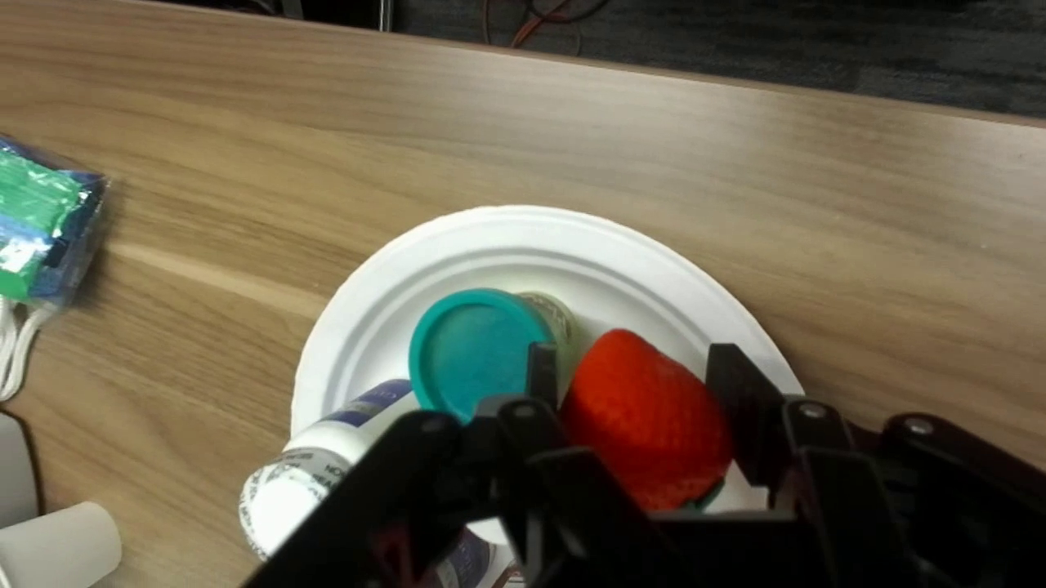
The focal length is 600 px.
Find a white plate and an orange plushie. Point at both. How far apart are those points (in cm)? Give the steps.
White plate: pixel (565, 254), depth ~ 21.3 cm
Orange plushie: pixel (641, 413), depth ~ 13.6 cm
Gap in the image plane ~ 4.4 cm
Depth gap = 21.3 - 13.6 = 7.7 cm
Distance = sqrt(gap in the image plane**2 + depth gap**2) = sqrt(4.4**2 + 7.7**2) = 8.9 cm
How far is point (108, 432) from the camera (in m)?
0.344
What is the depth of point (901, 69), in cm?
107.7
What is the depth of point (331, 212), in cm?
26.8
